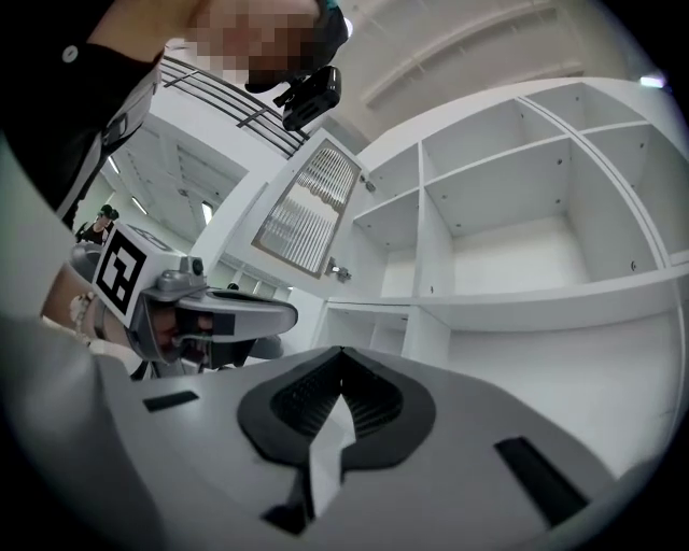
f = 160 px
| the point at (362, 214) distance from viewpoint | 56 cm |
| the point at (405, 283) distance from the point at (449, 366) | 31 cm |
| the point at (257, 167) vs the point at (416, 164) nearer | The point at (416, 164) |
| true distance the point at (483, 260) to the point at (383, 320) | 35 cm |
| the point at (483, 260) camera depth | 39 cm |
| range to the point at (405, 283) | 58 cm |
| lens-to-point at (449, 366) distance | 34 cm |
